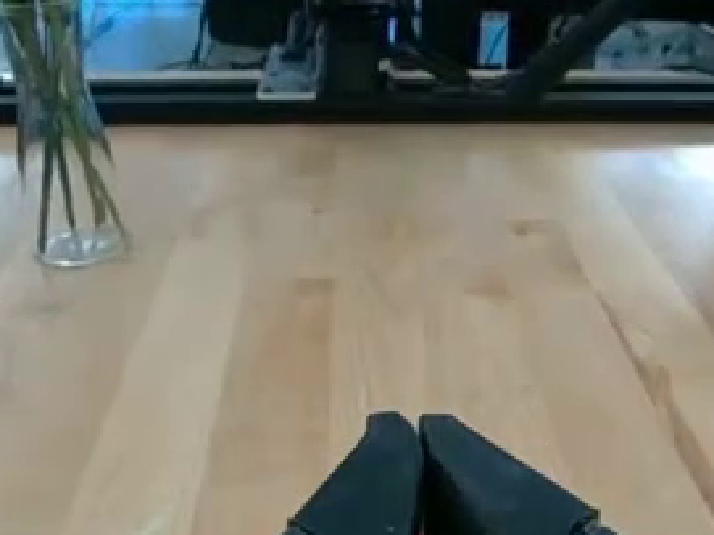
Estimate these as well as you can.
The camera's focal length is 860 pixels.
the spot at (420, 528)-the spot at (328, 148) closer to camera: The spot at (420, 528)
the spot at (544, 201) camera distance: 588 mm
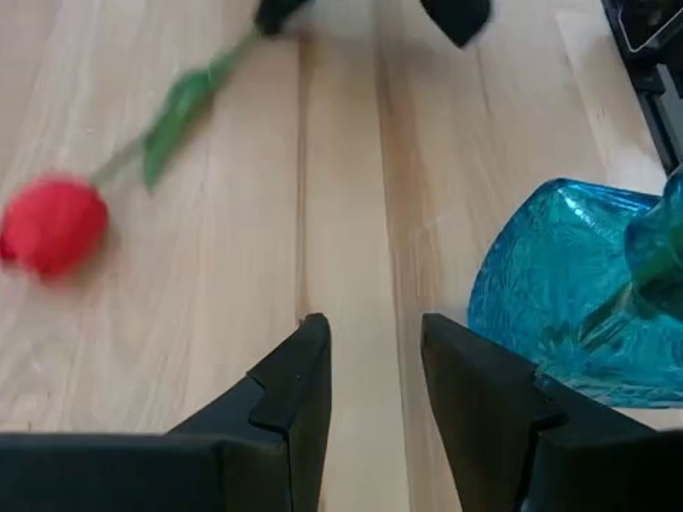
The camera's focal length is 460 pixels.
the spot at (202, 425)-the spot at (632, 73) closer to camera: The spot at (202, 425)
the spot at (384, 480) camera distance: 193 mm
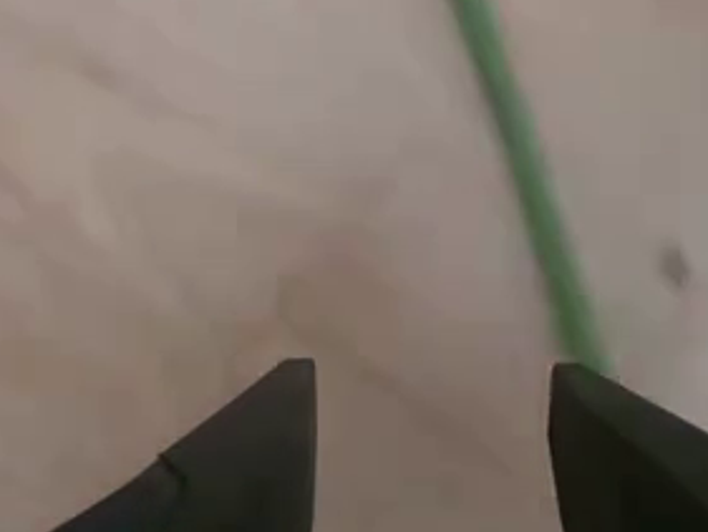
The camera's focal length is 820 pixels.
the spot at (389, 240) camera distance: 138 mm
